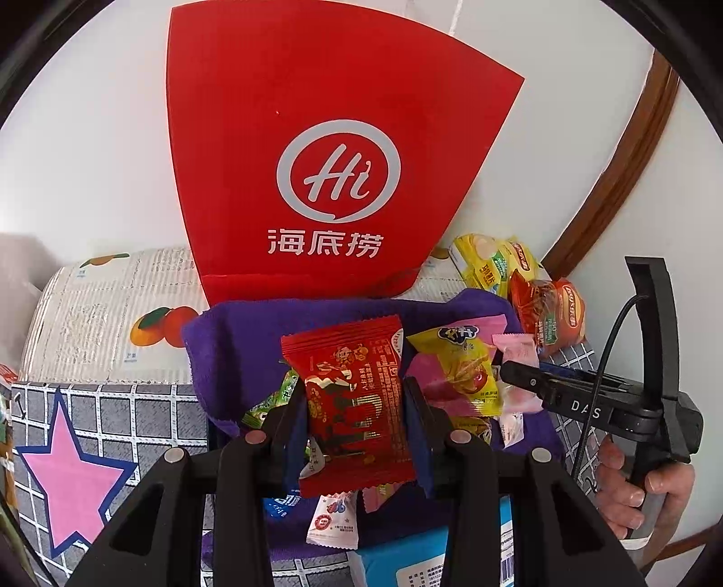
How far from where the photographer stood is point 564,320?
31.6 cm

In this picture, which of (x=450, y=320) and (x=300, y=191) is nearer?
(x=300, y=191)

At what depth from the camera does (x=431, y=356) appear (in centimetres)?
25.2

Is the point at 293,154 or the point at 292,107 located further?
the point at 293,154

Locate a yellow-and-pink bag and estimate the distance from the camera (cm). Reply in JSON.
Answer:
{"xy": [457, 370], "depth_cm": 21.9}

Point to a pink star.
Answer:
(68, 470)

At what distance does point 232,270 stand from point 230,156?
109 millimetres

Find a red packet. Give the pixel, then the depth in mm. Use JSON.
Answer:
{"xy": [353, 407], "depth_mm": 104}

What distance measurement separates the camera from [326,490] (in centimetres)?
9.7

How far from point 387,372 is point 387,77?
6.14 inches

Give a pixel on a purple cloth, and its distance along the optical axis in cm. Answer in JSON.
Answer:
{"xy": [244, 334], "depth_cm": 22.8}

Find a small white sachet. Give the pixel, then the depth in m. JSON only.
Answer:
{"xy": [332, 519], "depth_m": 0.149}

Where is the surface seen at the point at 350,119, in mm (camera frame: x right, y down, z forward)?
(-3, -114, 134)

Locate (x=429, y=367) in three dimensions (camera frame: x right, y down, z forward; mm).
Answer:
(67, 49, 243)

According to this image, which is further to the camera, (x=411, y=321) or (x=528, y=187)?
(x=528, y=187)

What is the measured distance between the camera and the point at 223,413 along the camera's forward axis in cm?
17.7

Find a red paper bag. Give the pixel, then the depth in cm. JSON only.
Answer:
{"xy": [335, 172], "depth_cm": 16.4}

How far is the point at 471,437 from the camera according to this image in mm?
75

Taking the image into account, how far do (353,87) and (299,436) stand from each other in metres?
0.172

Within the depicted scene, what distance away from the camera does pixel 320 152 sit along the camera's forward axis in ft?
0.492

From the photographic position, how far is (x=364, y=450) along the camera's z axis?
0.101 meters

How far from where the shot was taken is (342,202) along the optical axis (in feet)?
0.614

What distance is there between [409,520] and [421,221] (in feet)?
0.803
